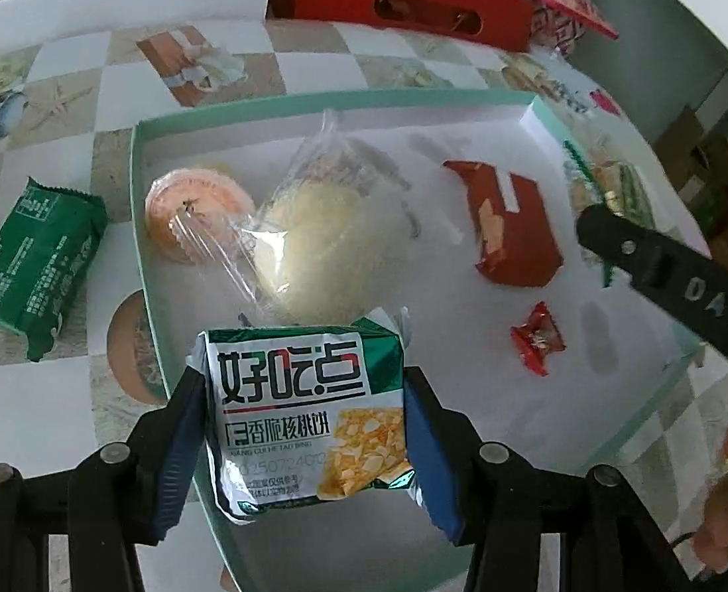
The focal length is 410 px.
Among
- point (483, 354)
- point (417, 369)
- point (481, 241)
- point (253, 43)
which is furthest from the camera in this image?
point (253, 43)

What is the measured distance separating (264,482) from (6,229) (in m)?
0.151

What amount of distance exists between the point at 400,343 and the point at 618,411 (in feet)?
0.577

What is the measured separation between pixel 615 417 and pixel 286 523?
7.50 inches

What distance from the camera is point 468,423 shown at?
95 mm

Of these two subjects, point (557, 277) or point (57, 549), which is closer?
point (57, 549)

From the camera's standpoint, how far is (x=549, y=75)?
14.30 inches

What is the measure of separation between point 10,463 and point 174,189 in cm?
13.6

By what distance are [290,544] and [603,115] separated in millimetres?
473

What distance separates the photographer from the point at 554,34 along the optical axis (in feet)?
1.716

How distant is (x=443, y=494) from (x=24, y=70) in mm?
340

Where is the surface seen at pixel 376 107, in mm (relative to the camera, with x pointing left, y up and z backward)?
(-10, 113, -228)

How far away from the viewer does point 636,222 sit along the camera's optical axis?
152 mm

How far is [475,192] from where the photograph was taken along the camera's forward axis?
21.8 cm

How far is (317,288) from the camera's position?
0.511ft

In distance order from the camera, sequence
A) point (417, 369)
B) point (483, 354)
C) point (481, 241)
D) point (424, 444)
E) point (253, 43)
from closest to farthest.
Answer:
point (424, 444), point (417, 369), point (483, 354), point (481, 241), point (253, 43)

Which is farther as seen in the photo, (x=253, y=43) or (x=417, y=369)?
(x=253, y=43)

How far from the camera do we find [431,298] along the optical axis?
0.648ft

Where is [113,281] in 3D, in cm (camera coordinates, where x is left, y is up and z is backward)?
(11.1, 0.6, -15.7)

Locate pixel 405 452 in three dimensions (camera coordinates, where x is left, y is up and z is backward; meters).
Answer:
(-0.013, -0.045, -0.113)

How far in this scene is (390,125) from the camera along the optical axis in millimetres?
243

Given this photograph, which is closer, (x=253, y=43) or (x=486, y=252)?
(x=486, y=252)

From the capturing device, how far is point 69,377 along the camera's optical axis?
0.438 feet
